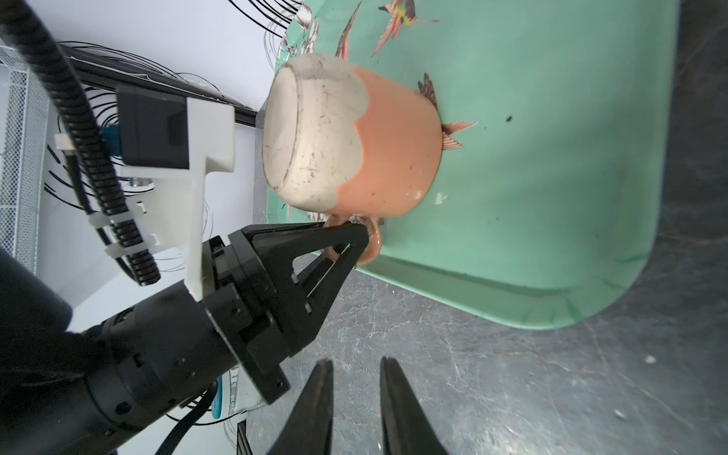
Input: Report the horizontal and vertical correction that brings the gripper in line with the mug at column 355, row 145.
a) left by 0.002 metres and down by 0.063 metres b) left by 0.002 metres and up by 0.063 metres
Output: b)
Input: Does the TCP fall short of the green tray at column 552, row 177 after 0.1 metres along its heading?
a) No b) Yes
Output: a)
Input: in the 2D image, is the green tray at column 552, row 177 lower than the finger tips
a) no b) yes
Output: a)
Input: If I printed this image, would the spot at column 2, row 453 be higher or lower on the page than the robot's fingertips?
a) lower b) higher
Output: a)
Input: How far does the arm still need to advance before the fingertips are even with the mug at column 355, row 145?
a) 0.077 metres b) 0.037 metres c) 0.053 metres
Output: a)
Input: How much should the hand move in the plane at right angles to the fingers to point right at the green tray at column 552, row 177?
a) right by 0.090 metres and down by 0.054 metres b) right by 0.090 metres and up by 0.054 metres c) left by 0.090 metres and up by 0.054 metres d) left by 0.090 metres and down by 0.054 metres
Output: b)
